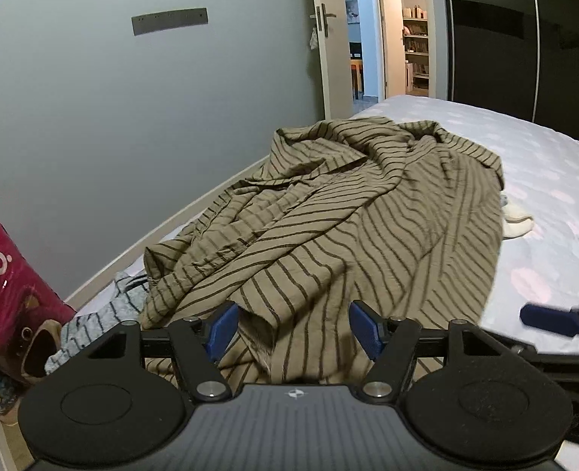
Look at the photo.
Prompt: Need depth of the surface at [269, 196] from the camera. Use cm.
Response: Around 30.1 centimeters.

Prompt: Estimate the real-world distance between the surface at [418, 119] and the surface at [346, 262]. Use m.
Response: Just about 0.904 meters.

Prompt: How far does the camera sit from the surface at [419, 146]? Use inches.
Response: It's 13.3 inches away.

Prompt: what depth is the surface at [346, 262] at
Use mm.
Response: It's roughly 187 millimeters from the lens.

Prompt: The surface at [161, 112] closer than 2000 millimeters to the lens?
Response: Yes

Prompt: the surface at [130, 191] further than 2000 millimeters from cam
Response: No

